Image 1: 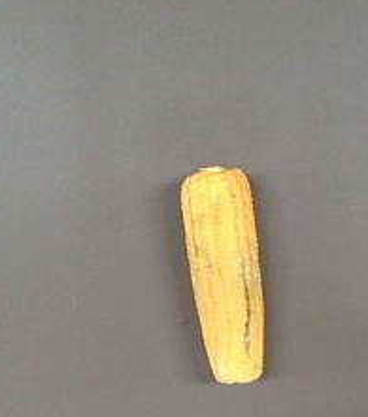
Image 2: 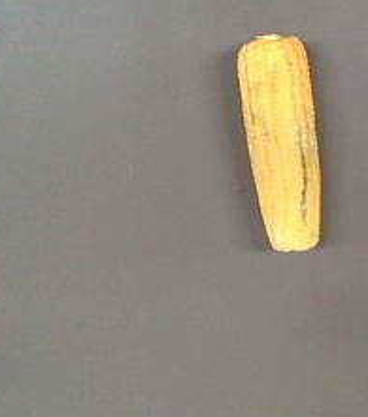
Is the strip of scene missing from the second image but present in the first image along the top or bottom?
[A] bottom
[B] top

[B] top

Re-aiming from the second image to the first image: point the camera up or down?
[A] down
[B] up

[B] up

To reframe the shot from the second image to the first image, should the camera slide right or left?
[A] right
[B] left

[A] right

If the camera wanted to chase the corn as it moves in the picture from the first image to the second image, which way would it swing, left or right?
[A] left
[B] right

[B] right

